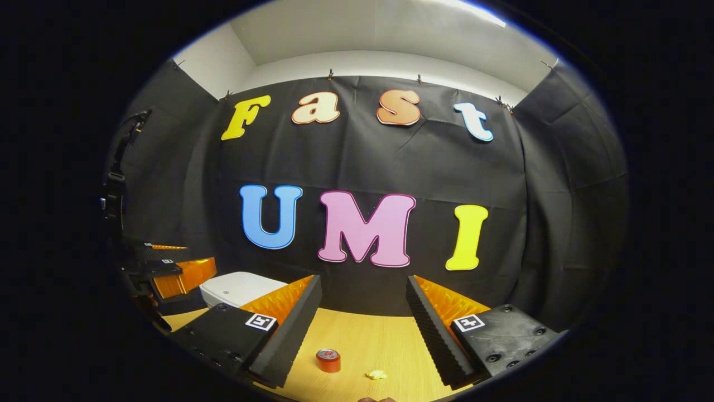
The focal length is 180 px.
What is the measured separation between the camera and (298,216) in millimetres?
689

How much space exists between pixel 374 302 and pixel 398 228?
0.398 meters

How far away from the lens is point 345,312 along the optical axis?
2.321 ft

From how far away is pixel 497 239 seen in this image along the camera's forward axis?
646 mm

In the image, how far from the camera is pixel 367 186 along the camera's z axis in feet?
2.255

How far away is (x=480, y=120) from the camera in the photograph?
756 millimetres

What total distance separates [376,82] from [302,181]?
794 millimetres

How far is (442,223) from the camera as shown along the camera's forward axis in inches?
25.93

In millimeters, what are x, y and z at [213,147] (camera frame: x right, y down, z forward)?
(-786, -356, 665)

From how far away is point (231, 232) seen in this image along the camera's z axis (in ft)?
2.136

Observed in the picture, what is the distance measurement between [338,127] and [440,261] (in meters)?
0.797

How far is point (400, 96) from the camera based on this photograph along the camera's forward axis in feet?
2.637

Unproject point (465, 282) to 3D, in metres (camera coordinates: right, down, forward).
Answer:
(0.488, 0.401, 0.650)

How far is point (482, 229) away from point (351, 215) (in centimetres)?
57.6

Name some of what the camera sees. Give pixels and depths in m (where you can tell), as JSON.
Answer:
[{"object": "crumpled paper", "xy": [376, 374]}, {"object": "wooden desktop", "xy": [362, 340], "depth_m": 0.509}, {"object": "pop can", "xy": [329, 359]}]
